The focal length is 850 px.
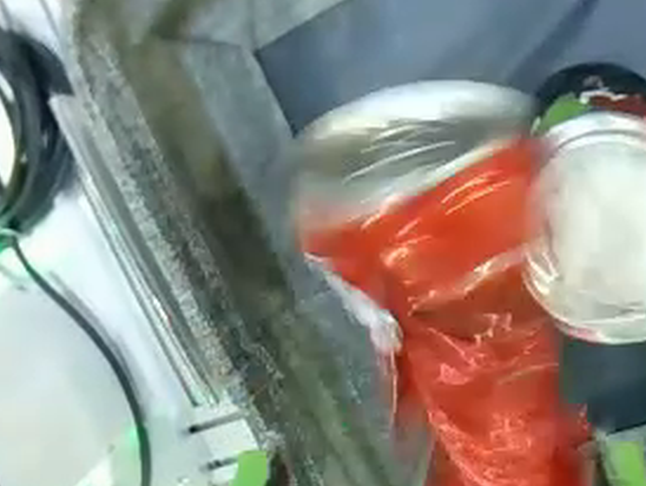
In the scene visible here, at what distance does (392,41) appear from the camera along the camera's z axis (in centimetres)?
31.3

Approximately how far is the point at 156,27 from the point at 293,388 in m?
0.145

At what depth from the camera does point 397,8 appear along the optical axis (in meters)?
0.309

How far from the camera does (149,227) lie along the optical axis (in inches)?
11.13

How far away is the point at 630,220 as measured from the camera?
188 mm

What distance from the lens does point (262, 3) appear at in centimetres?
31.8

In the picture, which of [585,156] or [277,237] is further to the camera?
[277,237]

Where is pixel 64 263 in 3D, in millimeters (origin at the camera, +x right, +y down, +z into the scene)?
(-170, 12, 547)

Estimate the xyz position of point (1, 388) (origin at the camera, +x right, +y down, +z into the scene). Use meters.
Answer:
(-0.193, 0.084, 0.482)

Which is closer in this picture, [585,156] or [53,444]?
[585,156]

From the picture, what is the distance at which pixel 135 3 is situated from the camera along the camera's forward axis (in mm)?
287

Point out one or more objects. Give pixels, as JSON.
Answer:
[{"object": "red can", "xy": [477, 347]}]

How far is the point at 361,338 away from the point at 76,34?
0.538 feet

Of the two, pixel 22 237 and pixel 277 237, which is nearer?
pixel 277 237

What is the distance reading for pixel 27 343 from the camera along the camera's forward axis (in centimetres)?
52.1

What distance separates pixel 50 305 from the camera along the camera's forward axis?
54.6cm

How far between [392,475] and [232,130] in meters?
0.158

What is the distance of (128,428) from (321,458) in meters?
0.288
